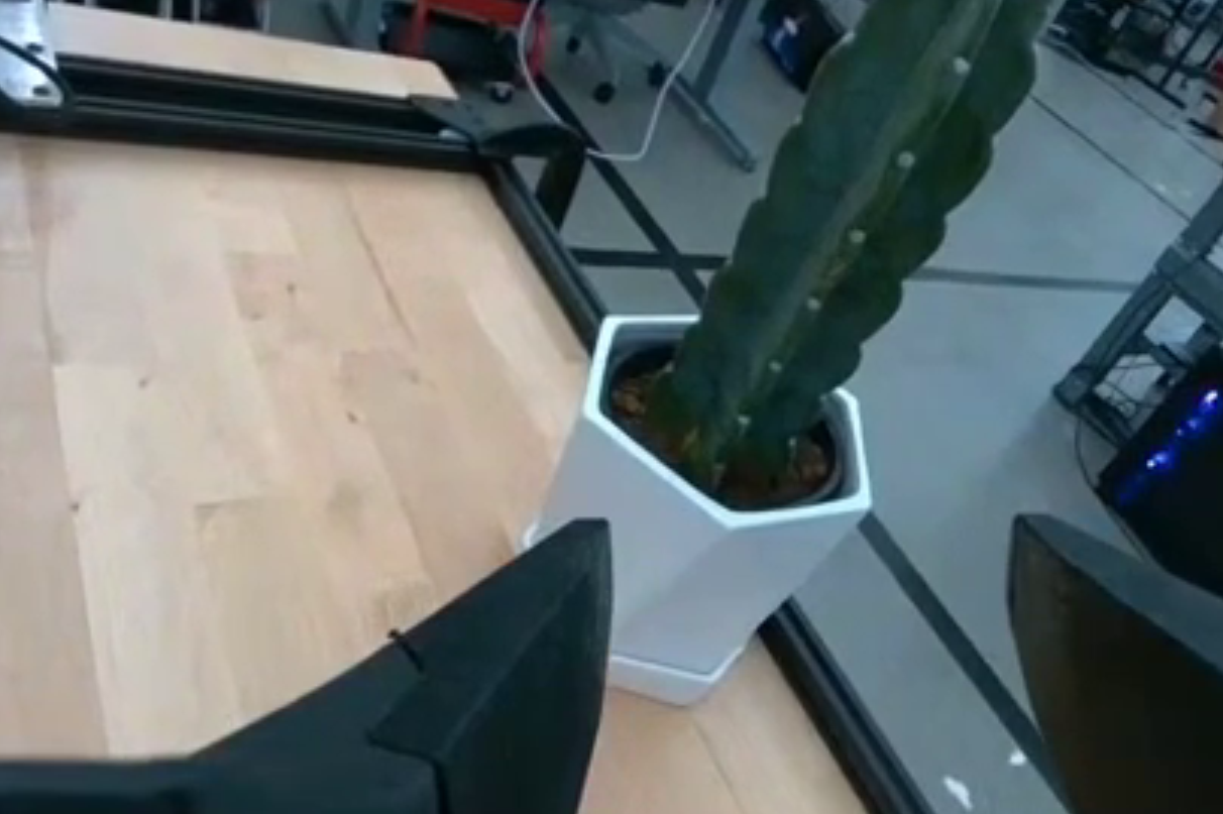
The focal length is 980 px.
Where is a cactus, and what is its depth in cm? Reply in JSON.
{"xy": [921, 86], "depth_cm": 32.6}
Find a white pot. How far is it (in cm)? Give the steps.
Location: (712, 564)
Endpoints: (561, 458), (807, 574)
Apparent size = sqrt((807 - 561)^2 + (574 - 458)^2) = 272 px
Actual size ≈ 11.7 cm
Distance = focal length * actual size / apparent size = 980 * 11.7 / 272 = 42.2 cm
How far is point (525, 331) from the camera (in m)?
0.649
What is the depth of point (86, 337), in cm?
49.5
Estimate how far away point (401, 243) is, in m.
0.667
